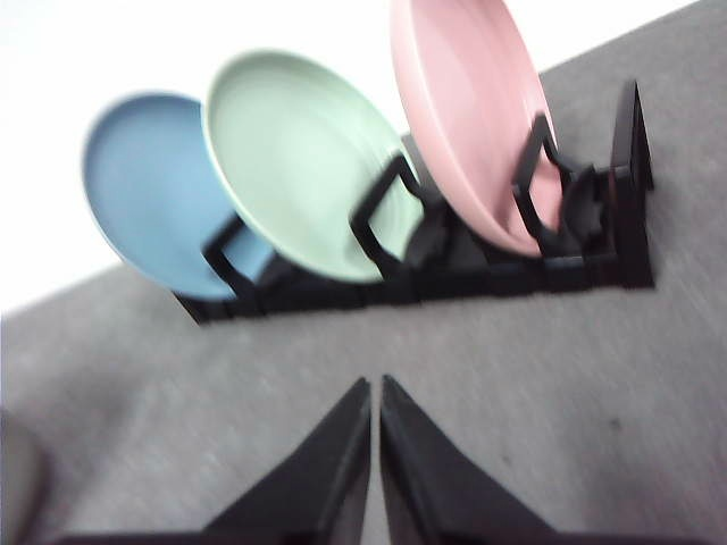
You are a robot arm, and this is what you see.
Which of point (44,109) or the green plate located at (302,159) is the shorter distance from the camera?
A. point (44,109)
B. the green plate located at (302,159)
B
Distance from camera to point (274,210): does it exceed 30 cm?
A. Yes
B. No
A
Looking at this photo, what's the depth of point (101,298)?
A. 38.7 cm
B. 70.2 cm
B
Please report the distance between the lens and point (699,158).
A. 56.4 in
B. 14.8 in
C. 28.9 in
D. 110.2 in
B
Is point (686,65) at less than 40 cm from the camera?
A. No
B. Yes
A
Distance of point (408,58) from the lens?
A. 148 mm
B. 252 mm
B
